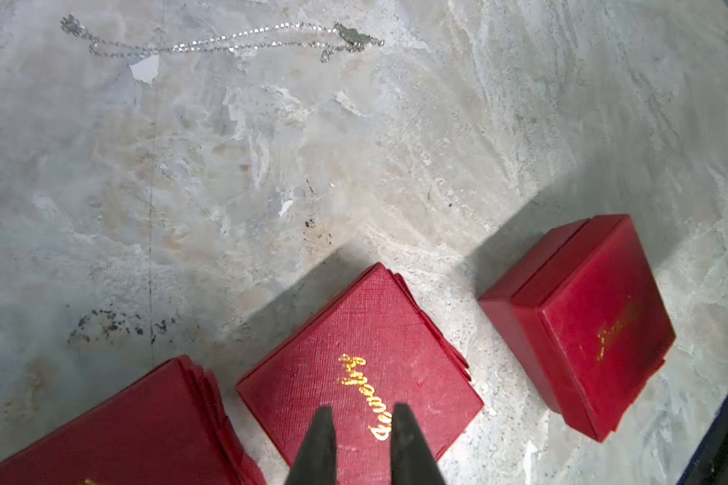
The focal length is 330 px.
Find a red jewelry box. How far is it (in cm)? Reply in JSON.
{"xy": [573, 307], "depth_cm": 17.2}
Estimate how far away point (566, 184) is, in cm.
25.1
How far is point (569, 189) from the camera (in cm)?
25.1
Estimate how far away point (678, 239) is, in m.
0.266
